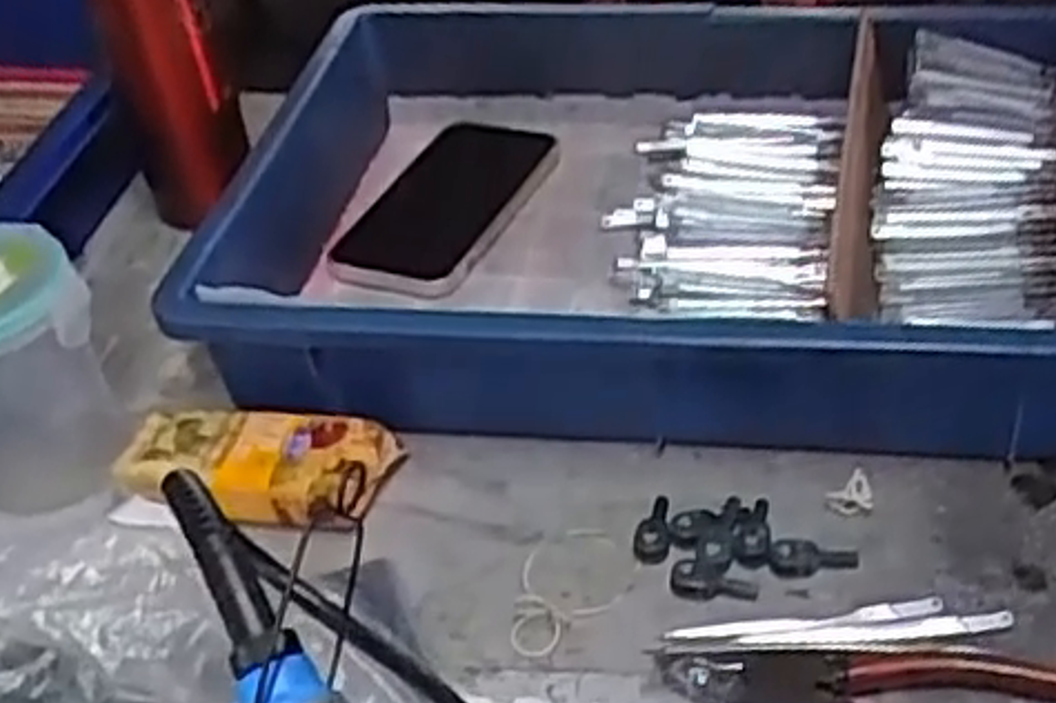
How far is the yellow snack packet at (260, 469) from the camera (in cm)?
57.0
